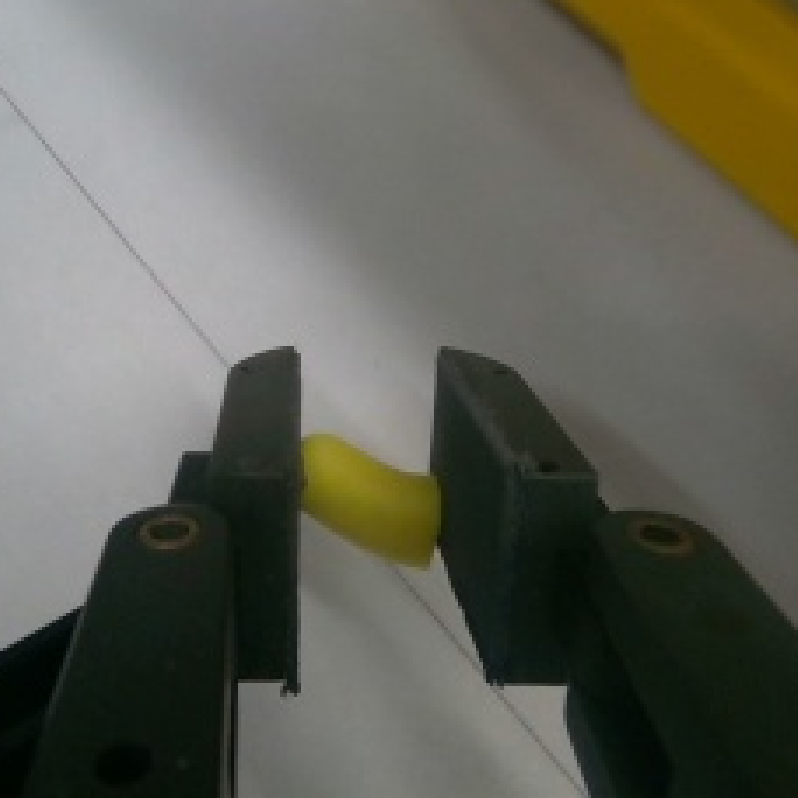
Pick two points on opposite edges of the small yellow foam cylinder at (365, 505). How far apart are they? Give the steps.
Physical size ≈ 1.0 cm
Edge pixels: (350, 542), (382, 464)
Size in pixels = √((382 − 350)² + (542 − 464)²) = 84 px
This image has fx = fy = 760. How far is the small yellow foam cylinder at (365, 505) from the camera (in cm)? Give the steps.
Depth = focal length × physical size ÷ size in pixels = 760 × 1.0 ÷ 84 = 9.0 cm
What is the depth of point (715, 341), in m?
0.14
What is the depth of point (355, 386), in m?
0.14
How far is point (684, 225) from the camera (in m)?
0.15
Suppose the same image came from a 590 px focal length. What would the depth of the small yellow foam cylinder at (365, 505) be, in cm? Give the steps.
Depth = focal length × physical size ÷ size in pixels = 590 × 1.0 ÷ 84 = 7.0 cm
